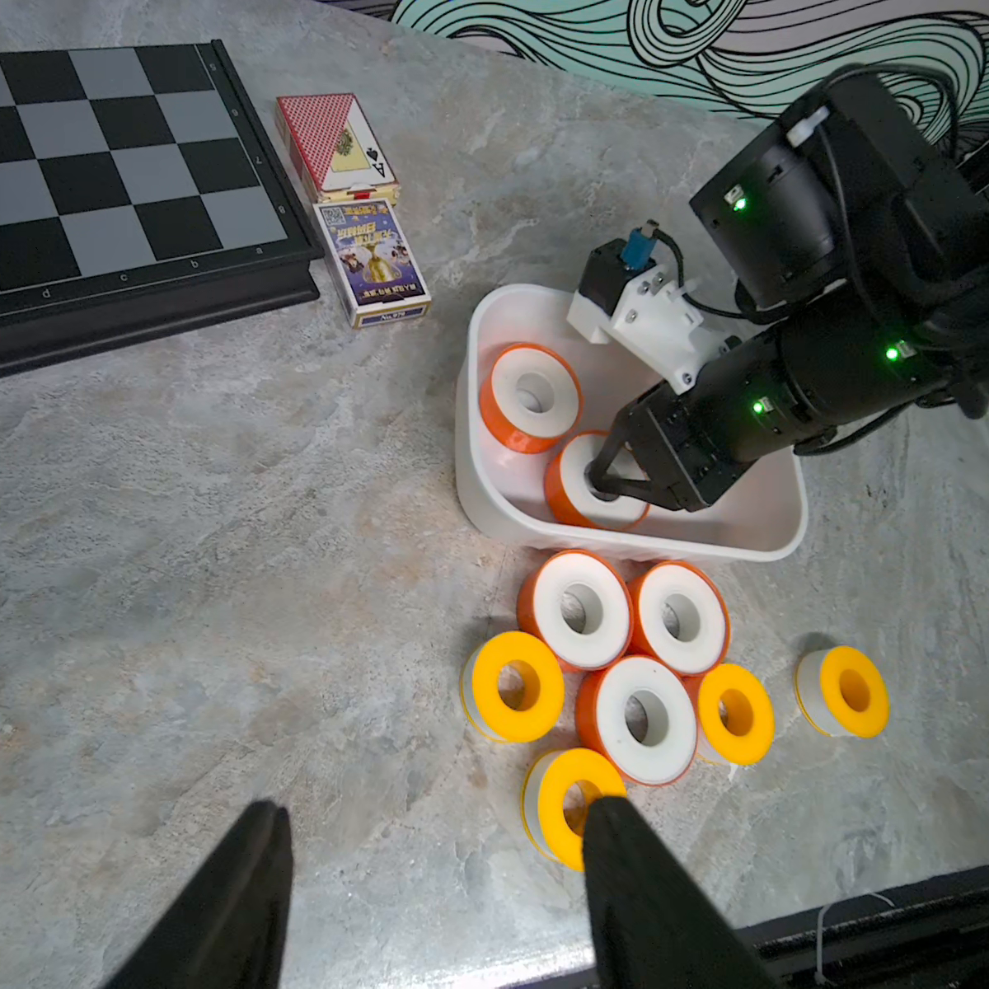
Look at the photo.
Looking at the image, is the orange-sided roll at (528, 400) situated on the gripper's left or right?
right
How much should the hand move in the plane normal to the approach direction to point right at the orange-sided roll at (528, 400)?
right: 0.064 m / down: 0.030 m
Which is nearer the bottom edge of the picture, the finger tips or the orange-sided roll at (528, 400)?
the finger tips
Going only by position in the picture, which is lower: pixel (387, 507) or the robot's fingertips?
the robot's fingertips
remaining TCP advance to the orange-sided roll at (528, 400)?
approx. 0.324 m
